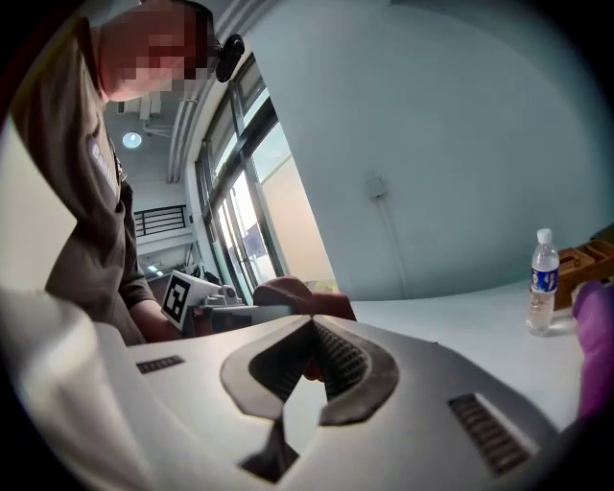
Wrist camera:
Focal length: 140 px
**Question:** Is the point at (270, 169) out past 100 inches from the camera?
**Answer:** No.

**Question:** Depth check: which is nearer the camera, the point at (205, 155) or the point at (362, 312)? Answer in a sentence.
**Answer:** The point at (362, 312) is closer to the camera.

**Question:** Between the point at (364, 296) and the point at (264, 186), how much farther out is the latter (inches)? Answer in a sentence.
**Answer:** I'd say 33.7 inches.

